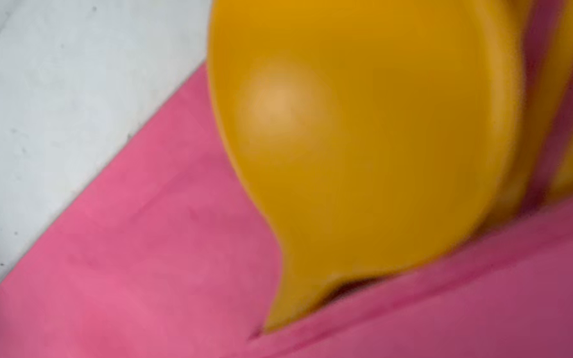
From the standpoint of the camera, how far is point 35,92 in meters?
0.10

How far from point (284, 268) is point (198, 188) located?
0.070ft

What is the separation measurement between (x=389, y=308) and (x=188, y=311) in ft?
0.13

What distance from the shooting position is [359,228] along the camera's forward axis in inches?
2.52

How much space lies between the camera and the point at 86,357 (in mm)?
99

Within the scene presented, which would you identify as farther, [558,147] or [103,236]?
[103,236]

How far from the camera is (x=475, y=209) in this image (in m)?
0.06

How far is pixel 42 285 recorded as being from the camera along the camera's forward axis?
0.340 feet

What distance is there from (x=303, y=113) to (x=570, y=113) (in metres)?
0.03

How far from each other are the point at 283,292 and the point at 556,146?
39mm

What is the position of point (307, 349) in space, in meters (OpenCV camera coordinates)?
(0.003, 0.026, 0.071)

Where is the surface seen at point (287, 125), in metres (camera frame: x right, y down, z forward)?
(-0.001, -0.007, 0.065)

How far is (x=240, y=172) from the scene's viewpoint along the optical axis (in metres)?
0.07

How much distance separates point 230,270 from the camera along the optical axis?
78 millimetres

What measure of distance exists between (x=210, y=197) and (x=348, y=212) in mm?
27

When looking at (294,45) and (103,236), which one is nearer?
(294,45)

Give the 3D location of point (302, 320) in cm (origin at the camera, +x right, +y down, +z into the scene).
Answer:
(0.2, 2.1, 7.1)

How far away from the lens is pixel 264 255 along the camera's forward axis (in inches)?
2.97

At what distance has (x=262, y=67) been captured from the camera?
65mm
